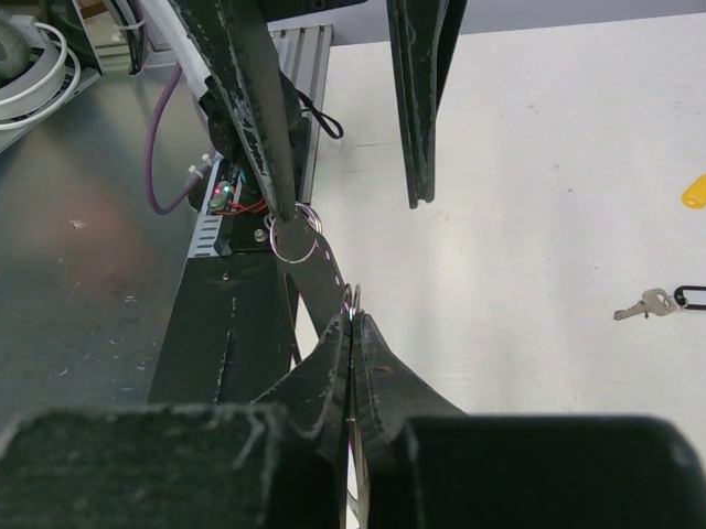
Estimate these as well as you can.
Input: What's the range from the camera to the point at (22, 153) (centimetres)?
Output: ~64.2 centimetres
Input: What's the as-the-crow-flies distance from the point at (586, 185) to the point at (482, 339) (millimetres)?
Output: ~209 millimetres
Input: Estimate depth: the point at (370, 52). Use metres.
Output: ~0.663 metres
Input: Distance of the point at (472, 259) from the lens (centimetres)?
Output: ~45.9 centimetres
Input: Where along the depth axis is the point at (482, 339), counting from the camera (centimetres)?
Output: ~41.4 centimetres
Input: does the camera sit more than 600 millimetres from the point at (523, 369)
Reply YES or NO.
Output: NO
